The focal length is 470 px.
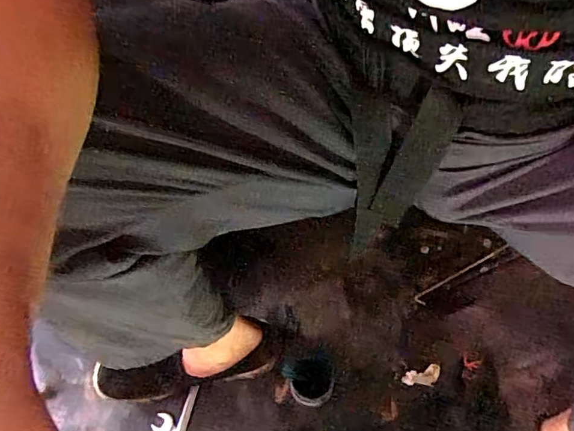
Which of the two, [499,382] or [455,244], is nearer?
[499,382]

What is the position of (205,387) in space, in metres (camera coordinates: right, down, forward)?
(-0.118, 0.248, 0.669)

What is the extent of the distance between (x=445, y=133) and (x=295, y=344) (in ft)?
1.444

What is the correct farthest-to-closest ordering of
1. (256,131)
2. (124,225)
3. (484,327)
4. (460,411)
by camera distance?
(484,327), (460,411), (256,131), (124,225)

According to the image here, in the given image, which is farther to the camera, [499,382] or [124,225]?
[499,382]

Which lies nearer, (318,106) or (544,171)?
(544,171)

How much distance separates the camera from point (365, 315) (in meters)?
0.712

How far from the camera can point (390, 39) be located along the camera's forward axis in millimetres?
316

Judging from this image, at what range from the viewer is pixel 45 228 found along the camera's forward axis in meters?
0.218

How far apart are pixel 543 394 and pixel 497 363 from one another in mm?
69

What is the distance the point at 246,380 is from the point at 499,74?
1.745ft

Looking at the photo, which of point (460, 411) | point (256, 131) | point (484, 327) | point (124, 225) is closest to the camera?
point (124, 225)

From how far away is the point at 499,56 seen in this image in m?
0.287

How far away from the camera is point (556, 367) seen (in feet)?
2.111

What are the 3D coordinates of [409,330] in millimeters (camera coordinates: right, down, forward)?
(186, 176, 702)

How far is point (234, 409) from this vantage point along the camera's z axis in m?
0.653

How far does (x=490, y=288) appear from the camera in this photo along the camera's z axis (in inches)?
28.19

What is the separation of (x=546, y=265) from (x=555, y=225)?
0.072 m

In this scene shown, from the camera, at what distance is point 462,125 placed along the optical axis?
32.9cm

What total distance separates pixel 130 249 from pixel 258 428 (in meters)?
0.402

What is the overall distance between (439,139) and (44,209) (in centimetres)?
25.2

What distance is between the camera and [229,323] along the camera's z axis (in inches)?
21.81

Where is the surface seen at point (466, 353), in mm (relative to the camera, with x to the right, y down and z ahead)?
(262, 203, 673)
